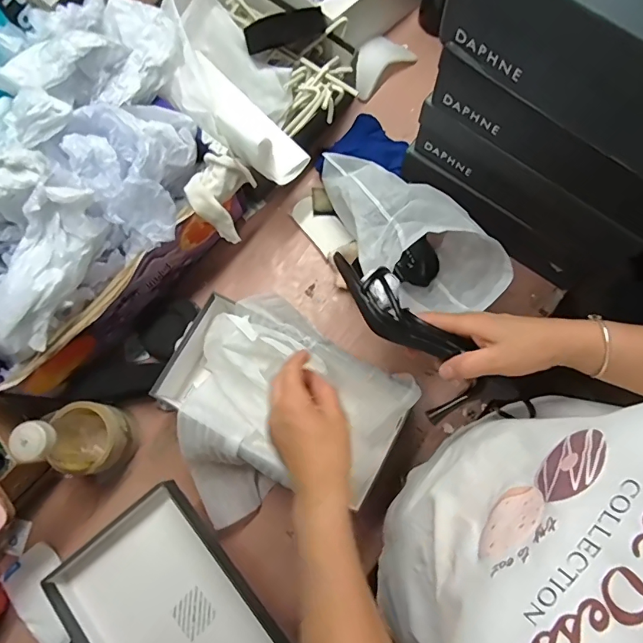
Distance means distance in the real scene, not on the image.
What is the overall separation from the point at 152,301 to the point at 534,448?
1.716 feet

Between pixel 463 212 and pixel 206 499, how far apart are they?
1.591 feet

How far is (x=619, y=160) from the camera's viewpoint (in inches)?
15.88

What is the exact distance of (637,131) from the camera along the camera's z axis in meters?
0.37

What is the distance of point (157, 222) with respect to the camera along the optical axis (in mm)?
528

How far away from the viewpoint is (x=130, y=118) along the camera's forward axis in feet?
1.76

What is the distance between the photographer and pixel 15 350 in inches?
20.83

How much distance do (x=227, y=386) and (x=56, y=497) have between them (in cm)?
27.2

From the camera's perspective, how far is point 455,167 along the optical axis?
0.60 m

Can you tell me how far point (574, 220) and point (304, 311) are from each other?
0.37 m

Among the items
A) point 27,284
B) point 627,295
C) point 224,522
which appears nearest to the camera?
point 27,284

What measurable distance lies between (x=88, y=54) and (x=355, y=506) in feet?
2.02

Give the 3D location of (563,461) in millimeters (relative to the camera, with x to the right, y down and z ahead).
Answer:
(154, 89, 291)

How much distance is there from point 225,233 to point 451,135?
0.31 m

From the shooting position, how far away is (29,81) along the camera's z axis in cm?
51.1

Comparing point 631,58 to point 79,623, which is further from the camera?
point 79,623

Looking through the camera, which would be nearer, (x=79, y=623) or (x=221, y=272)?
(x=79, y=623)

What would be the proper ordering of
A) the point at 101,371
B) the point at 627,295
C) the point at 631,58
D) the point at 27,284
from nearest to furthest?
the point at 631,58 < the point at 27,284 < the point at 101,371 < the point at 627,295

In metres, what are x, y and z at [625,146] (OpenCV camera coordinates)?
(0.260, -0.150, 0.389)

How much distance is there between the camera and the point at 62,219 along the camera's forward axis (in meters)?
0.50

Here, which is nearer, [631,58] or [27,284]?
[631,58]

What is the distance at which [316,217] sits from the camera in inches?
27.65

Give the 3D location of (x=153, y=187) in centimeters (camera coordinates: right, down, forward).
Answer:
(-18.3, -14.6, 49.6)
